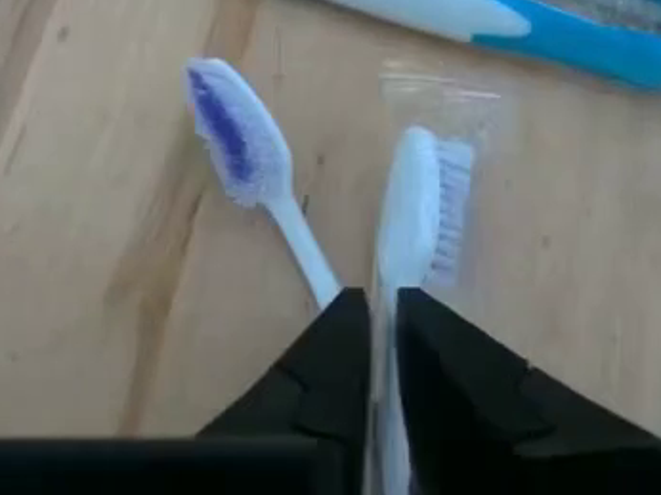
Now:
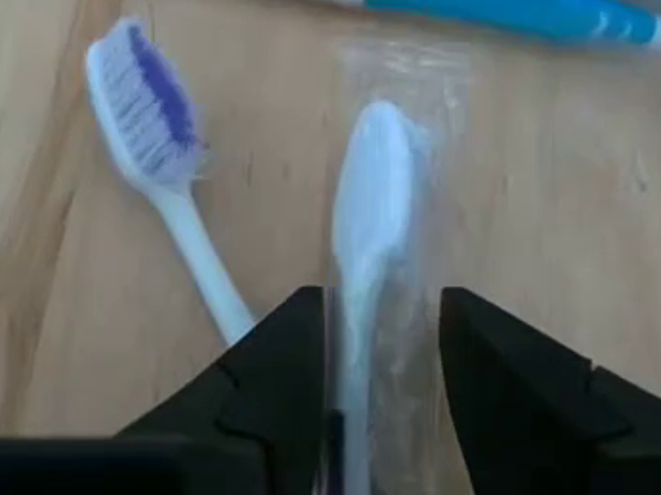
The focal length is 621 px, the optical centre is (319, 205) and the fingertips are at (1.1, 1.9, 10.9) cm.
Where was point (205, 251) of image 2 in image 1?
[316, 251]
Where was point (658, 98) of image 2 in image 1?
out of view
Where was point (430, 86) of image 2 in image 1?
[521, 121]
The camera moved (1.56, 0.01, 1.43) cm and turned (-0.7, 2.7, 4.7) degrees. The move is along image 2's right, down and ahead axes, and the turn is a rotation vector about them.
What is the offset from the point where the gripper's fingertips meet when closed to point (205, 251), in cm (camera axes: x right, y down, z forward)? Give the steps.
Same point in image 1: (316, 251)
Lens distortion: small
Without the rotation = (316, 251) rotated by (0.7, -2.7, -4.7) degrees = (290, 245)
Shift in x = 290 - 205 = 85 px
Pixels from centre = 290 - 319 = -29 px
Depth = (focal length * move right - pixels from centre * move ahead) / shift = (621 * 1.56 - (-29) * 1.43) / 85 = (968.76 - (-41.47)) / 85 = 1010.23 / 85 = 11.9 cm
Right of the camera = (x - centre x) * depth / focal length = (205 - 319) * 11.9 / 621 = -2.2 cm
Down from the camera = (y - centre y) * depth / focal length = (251 - 205) * 11.9 / 621 = 0.9 cm
Offset = (right, down, depth) - fingertips = (-2.2, 0.9, 11.9) - (1.1, 1.9, 10.9) = (-3.3, -1.0, 1.0) cm
Between the fingers? maybe
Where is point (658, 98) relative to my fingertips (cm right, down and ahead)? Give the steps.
Same point in image 1: out of view, so can't triangulate
Estimated depth: about 12.8 cm
Right of the camera = (x - centre x) * depth / focal length = (658 - 319) * 12.8 / 621 = 7.0 cm
Down from the camera = (y - centre y) * depth / focal length = (98 - 205) * 12.8 / 621 = -2.2 cm
Offset = (right, down, depth) - fingertips = (7.0, -2.2, 12.8) - (1.1, 1.9, 10.9) = (5.9, -4.1, 1.9) cm
Between the fingers? no
